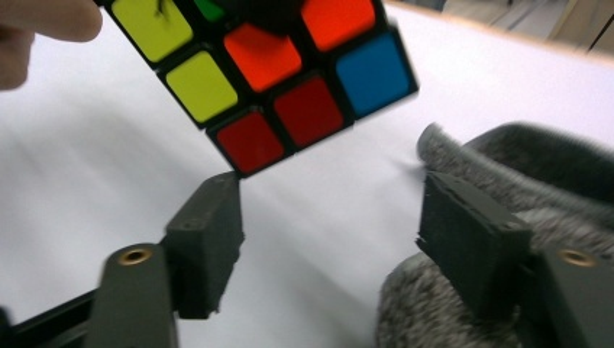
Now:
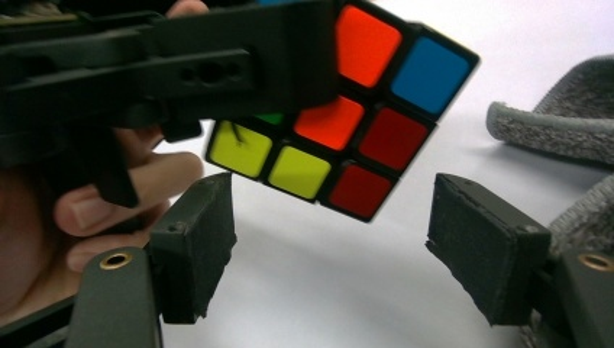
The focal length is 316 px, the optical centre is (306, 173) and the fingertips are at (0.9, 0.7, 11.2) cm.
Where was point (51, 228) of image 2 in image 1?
out of view
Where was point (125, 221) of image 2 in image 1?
out of view
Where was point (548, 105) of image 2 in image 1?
[470, 149]
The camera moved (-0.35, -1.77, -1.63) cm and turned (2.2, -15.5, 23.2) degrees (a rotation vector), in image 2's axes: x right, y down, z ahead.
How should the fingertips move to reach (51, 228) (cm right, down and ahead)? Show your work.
In image 1: out of view, so can't triangulate
Depth by eye: about 12.9 cm
Right of the camera = (x - centre x) * depth / focal length = (51 - 306) * 12.9 / 316 = -10.4 cm
Down from the camera = (y - centre y) * depth / focal length = (228 - 173) * 12.9 / 316 = 2.2 cm
Offset = (right, down, depth) - fingertips = (-10.4, 2.2, 12.9) - (0.9, 0.7, 11.2) = (-11.3, 1.5, 1.7) cm
Is that point where the fingertips would close? no
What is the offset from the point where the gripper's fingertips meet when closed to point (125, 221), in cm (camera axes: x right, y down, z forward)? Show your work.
In image 1: out of view, so can't triangulate
Depth by eye: about 13.3 cm
Right of the camera = (x - centre x) * depth / focal length = (125 - 306) * 13.3 / 316 = -7.6 cm
Down from the camera = (y - centre y) * depth / focal length = (221 - 173) * 13.3 / 316 = 2.0 cm
Offset = (right, down, depth) - fingertips = (-7.6, 2.0, 13.3) - (0.9, 0.7, 11.2) = (-8.5, 1.3, 2.1) cm
Is that point where the fingertips would close? no
